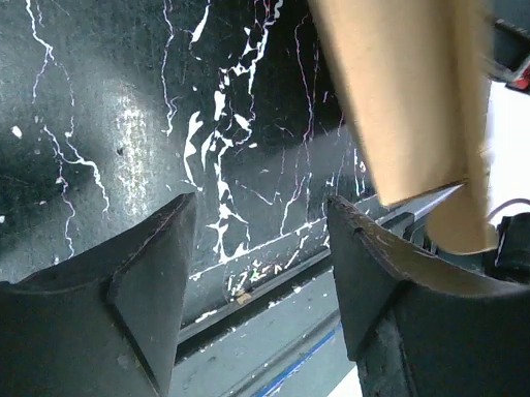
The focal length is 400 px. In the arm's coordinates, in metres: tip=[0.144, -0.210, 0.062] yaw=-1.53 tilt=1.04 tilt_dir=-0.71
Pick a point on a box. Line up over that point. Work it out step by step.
Box: pixel (372, 32)
Going straight down, the gripper lands at: (166, 178)
Offset right in the picture ~ 0.072 m
Offset up in the picture ~ 0.067 m
Picture right, in the arm's axes = (cos(yaw), sin(yaw)) = (cos(-1.53), sin(-1.53)) = (0.041, -0.999)
Picture up, in the arm's axes = (-sin(yaw), cos(yaw)) = (0.999, 0.041)
Move = offset right * picture right + offset up * picture up = 0.072 * (0.041, -0.999) + 0.067 * (0.999, 0.041) = (0.070, -0.069) m
Target = tip + move = (0.144, -0.210) + (0.070, -0.069) = (0.214, -0.279) m
Distance to move = sqrt(0.070**2 + (-0.069)**2) = 0.098 m
Lined up before moving (within 0.02 m)? 0.098 >= 0.02, so no
